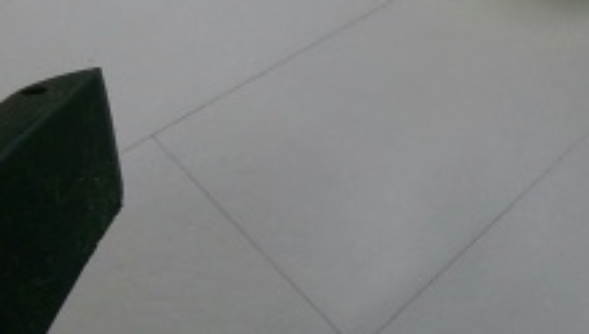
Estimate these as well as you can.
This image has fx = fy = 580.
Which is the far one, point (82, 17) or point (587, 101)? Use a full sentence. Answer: Of point (82, 17) and point (587, 101), the one farther from the camera is point (82, 17).
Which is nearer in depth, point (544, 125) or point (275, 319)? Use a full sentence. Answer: Comparing how far point (544, 125) and point (275, 319) are from the camera, the nearer is point (275, 319).
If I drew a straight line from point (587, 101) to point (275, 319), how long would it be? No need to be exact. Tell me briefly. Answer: Point (587, 101) and point (275, 319) are 12 cm apart.
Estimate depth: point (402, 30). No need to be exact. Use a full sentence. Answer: Relative to the camera, point (402, 30) sits at a depth of 21 cm.
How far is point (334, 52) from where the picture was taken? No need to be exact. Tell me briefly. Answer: Point (334, 52) has a depth from the camera of 20 cm.
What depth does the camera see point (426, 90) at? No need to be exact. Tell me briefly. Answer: The image puts point (426, 90) at a depth of 19 cm.
